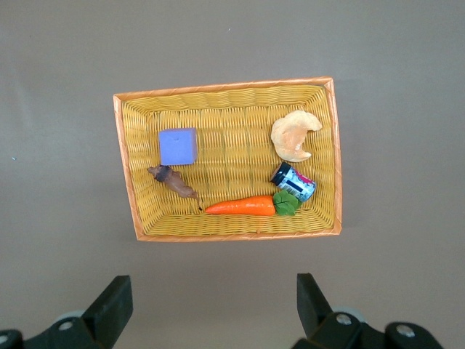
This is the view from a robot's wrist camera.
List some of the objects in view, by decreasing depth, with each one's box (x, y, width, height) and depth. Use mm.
yellow wicker basket: [113, 77, 228, 164], 563 mm
orange carrot: [205, 196, 71, 20], 545 mm
blue jar: [270, 162, 46, 40], 521 mm
brown toy animal: [148, 165, 53, 45], 515 mm
blue block: [158, 128, 40, 38], 510 mm
croissant: [271, 111, 52, 51], 506 mm

